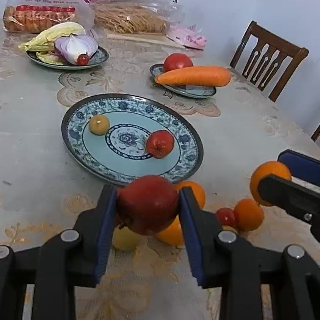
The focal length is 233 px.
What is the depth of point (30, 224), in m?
0.170
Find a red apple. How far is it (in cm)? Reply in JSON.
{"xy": [148, 204], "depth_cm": 10.4}
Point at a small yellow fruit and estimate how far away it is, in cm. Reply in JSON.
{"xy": [99, 125], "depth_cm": 26.7}
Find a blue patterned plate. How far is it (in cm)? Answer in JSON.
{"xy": [87, 154], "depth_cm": 24.6}
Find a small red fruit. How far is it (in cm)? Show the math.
Pixel: (160, 143)
Edge pixels: (150, 155), (170, 132)
Size in pixels = √((170 - 150)² + (155 - 132)²) = 30 px
Physical size ≈ 3.5 cm
Distance = focal length × physical size / size in pixels = 233 × 3.5 / 30 = 27.2 cm
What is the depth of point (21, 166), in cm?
21.6
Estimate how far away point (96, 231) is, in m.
0.081
